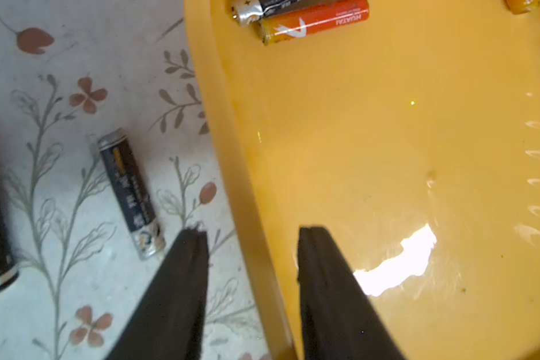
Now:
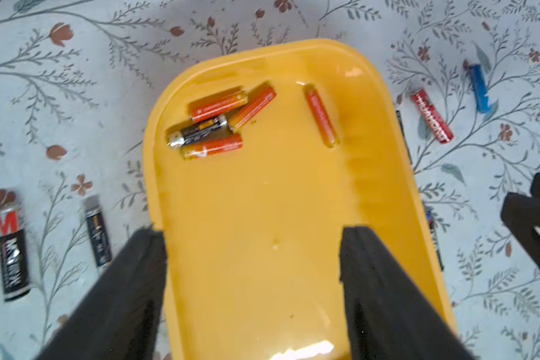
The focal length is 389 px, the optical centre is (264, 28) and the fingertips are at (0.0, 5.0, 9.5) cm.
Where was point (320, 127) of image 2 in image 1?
out of view
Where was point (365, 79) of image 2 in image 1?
out of view
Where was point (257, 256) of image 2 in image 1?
[401, 197]
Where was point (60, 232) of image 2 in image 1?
[60, 176]
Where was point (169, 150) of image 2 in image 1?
[237, 27]
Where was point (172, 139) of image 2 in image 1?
[241, 7]
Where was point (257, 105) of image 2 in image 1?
out of view
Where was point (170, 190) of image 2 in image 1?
[245, 97]
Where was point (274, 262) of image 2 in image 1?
[432, 206]
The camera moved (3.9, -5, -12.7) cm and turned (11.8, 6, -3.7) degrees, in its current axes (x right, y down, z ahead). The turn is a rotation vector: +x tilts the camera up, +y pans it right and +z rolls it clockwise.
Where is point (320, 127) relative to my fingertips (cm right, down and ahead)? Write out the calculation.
Same point in image 1: out of view, so can't triangulate
Depth by eye ≈ 30.0 cm
Right of the camera ≈ 4.4 cm
Down from the camera ≈ 7.2 cm
From the fingertips = (right, down, depth) - fingertips = (4.4, 7.2, 30.0) - (0.0, 5.0, 9.5) = (4.4, 2.2, 20.5) cm
If I closed now, would that point be between the fingertips? no
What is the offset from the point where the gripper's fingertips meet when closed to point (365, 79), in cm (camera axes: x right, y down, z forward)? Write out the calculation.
Same point in image 1: out of view, so can't triangulate
Depth by eye ≈ 26.1 cm
Right of the camera ≈ 6.8 cm
Down from the camera ≈ 3.2 cm
From the fingertips = (right, down, depth) - fingertips = (6.8, 3.2, 26.1) - (0.0, 5.0, 9.5) = (6.8, -1.8, 16.6) cm
If I closed now, would that point be between the fingertips? no
